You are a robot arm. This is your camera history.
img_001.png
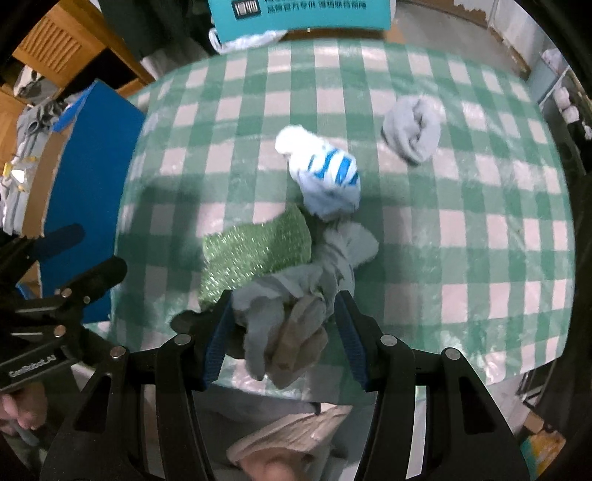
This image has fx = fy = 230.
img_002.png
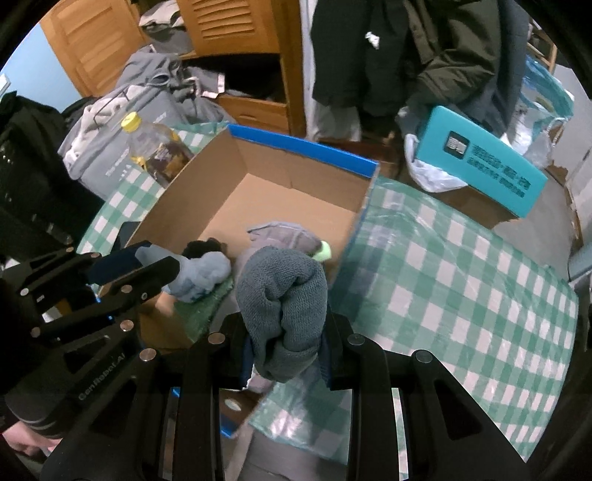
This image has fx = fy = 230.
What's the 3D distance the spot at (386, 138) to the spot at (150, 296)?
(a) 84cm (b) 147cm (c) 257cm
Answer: a
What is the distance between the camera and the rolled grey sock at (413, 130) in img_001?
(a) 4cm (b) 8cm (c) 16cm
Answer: c
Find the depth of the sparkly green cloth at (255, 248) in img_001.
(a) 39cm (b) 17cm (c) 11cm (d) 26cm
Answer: b
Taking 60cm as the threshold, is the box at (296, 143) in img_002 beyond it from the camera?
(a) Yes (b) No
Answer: b
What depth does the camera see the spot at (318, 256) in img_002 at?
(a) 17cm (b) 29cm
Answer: b
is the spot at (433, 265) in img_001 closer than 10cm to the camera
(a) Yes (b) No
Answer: b
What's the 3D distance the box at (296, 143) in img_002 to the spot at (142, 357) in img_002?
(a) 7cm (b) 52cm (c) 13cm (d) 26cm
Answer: d
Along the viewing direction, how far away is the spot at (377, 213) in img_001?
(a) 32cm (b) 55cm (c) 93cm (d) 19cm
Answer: d
